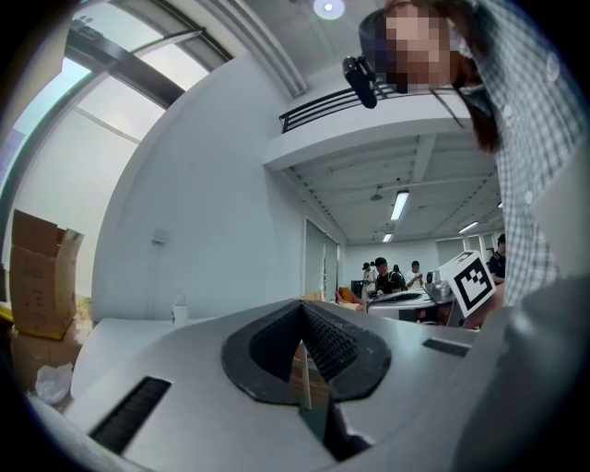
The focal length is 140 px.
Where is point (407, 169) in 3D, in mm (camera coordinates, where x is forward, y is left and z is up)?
(1730, -1714, 1027)

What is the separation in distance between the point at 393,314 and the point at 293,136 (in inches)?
74.69

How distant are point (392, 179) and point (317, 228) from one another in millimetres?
2149

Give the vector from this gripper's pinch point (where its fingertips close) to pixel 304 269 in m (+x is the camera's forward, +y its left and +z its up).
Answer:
(2.225, -0.115, -0.550)

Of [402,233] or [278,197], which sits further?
[402,233]

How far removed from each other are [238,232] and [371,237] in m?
4.998

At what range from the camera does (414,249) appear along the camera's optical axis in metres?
4.283

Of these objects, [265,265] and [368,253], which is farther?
[368,253]

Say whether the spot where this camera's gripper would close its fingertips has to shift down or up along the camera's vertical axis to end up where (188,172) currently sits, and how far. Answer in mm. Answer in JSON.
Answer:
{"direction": "up", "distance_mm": 521}

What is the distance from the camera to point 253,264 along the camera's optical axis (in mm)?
1395

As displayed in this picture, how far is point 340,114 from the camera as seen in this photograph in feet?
4.093

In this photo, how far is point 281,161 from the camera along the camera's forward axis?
5.240 ft

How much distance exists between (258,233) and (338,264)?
4.519m

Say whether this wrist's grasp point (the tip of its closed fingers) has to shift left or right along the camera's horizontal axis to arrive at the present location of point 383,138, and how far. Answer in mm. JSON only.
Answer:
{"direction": "right", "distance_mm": 863}

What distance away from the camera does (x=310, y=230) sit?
10.815ft

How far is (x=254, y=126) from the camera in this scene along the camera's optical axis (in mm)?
1508

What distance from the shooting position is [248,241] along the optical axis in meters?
1.362

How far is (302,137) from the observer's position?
142.5 cm

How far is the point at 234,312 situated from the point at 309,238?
2.379 m

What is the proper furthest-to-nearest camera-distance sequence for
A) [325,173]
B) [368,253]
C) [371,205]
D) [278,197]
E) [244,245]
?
1. [368,253]
2. [371,205]
3. [325,173]
4. [278,197]
5. [244,245]

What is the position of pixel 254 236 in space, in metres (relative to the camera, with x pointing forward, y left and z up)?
(1.449, 0.455, -0.021)

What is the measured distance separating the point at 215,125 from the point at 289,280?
2066mm

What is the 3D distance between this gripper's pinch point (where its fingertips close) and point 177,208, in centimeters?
109.8

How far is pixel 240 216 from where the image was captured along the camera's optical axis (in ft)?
4.233

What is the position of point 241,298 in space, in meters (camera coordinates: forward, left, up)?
(1.195, 0.533, -0.603)

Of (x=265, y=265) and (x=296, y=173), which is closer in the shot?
(x=265, y=265)

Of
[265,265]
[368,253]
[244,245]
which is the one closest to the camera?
[244,245]
